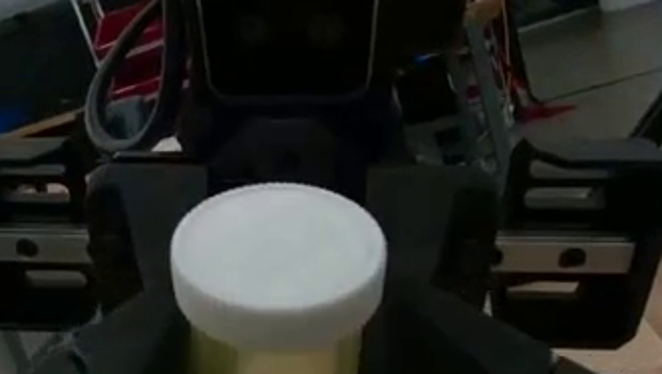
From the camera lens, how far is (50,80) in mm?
4601

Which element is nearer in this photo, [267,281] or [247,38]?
[267,281]

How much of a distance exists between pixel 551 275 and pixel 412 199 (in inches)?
1.85

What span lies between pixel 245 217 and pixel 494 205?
3.00 inches

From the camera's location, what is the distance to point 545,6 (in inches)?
207.65

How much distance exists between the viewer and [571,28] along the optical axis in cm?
539.9

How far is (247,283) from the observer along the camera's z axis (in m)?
0.08

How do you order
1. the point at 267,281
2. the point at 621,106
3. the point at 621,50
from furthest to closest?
the point at 621,50, the point at 621,106, the point at 267,281

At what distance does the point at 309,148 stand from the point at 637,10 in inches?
227.92

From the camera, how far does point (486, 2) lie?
216.8 cm

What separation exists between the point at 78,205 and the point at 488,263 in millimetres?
103

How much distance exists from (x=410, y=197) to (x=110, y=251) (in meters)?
0.07

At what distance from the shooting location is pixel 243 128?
0.552 ft

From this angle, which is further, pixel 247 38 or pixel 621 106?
pixel 621 106

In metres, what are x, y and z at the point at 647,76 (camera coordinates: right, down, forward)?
(1.750, -0.618, 3.877)

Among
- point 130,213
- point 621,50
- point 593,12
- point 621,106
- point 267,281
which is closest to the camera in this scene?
point 267,281

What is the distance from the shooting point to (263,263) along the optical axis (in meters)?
0.08

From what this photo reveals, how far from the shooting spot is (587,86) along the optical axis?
391.2 centimetres

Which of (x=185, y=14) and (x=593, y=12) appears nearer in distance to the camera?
(x=185, y=14)

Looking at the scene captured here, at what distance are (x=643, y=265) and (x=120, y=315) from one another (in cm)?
13.5

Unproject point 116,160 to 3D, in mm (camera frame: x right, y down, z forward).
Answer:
(-51, -6, 148)

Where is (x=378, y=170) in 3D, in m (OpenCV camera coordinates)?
(0.011, -0.004, 0.159)

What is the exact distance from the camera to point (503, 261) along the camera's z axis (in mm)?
169
